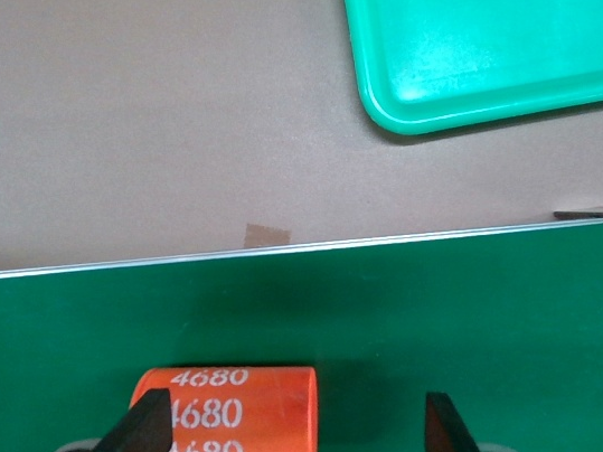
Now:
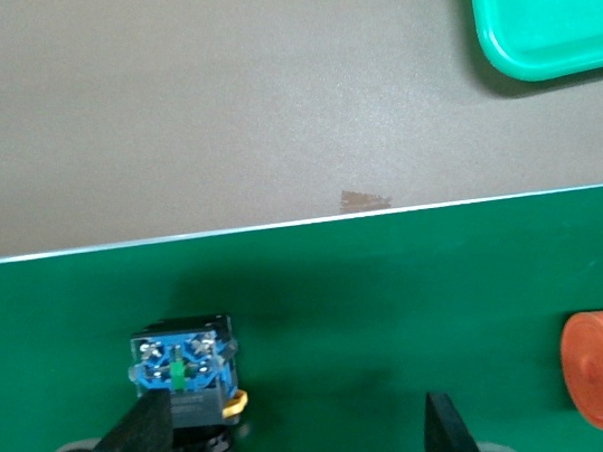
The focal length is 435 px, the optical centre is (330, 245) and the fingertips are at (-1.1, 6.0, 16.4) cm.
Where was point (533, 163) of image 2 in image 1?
[419, 204]
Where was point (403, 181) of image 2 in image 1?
[302, 216]
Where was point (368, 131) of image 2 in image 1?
[270, 171]
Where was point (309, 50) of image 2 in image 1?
[219, 98]
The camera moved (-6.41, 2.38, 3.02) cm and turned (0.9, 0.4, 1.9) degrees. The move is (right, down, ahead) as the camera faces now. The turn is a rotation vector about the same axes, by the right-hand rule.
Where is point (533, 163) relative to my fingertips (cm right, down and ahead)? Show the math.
Same point in image 1: (419, 204)
Lens distortion: small
Corrected for the turn = (419, 204) rotated by (-0.9, -0.4, -1.9) degrees = (414, 208)
Parallax in x = 414 - 533 = -119 px
Pixels from centre = 414 - 330 = 84 px
Depth = (focal length · move right - pixels from centre · move ahead) / parallax = (435 · (-6.41) - 84 · 3.02) / (-119) = (-2788.35 - 253.68) / (-119) = -3042.03 / (-119) = 25.6 cm
Right of the camera = (x - centre x) · depth / focal length = (533 - 330) · 25.6 / 435 = 11.9 cm
Down from the camera = (y - centre y) · depth / focal length = (163 - 245) · 25.6 / 435 = -4.8 cm
From the fingertips = (right, down, depth) - fingertips = (11.9, -4.8, 25.6) - (-1.1, 6.0, 16.4) = (13.0, -10.8, 9.2) cm
Between the fingers? no
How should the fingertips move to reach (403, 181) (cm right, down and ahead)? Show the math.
Same point in image 1: (302, 216)
Lens distortion: small
Corrected for the turn = (302, 216) rotated by (-0.9, -0.4, -1.9) degrees = (298, 224)
Parallax in x = 298 - 403 = -105 px
Pixels from centre = 298 - 330 = -32 px
Depth = (focal length · move right - pixels from centre · move ahead) / parallax = (435 · (-6.41) - (-32) · 3.02) / (-105) = (-2788.35 - (-96.64)) / (-105) = -2691.71 / (-105) = 25.6 cm
Right of the camera = (x - centre x) · depth / focal length = (403 - 330) · 25.6 / 435 = 4.3 cm
Down from the camera = (y - centre y) · depth / focal length = (181 - 245) · 25.6 / 435 = -3.8 cm
From the fingertips = (right, down, depth) - fingertips = (4.3, -3.8, 25.6) - (-1.1, 6.0, 16.4) = (5.4, -9.8, 9.2) cm
Between the fingers? no
